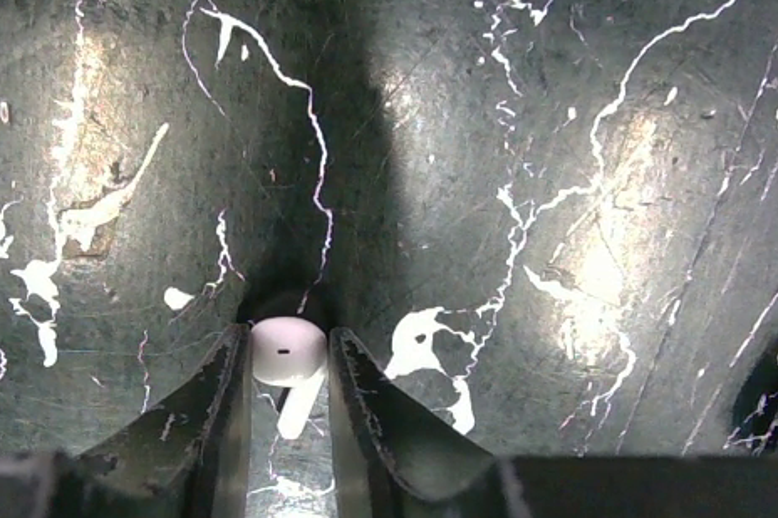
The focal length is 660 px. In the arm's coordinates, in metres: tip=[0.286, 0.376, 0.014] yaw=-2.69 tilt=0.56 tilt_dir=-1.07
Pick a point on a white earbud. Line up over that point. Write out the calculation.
White earbud: pixel (289, 352)
Going straight down, the gripper lands at: (290, 344)
Gap right in the picture ≈ 0.000 m
Gap up in the picture ≈ 0.000 m
Picture right, in the arm's axes = (cos(yaw), sin(yaw)) = (cos(-2.69), sin(-2.69)) = (-0.900, -0.436)
Picture up, in the arm's axes = (-sin(yaw), cos(yaw)) = (0.436, -0.900)
Move = gap right · picture right + gap up · picture up = 0.000 · (-0.900, -0.436) + 0.000 · (0.436, -0.900) = (0.000, 0.000) m
Target = tip + move = (0.286, 0.376) + (0.000, 0.000) = (0.286, 0.376) m
Distance to move = √(0.000² + 0.000²) = 0.000 m
Lined up already (within 0.02 m)? 0.000 < 0.02, so yes
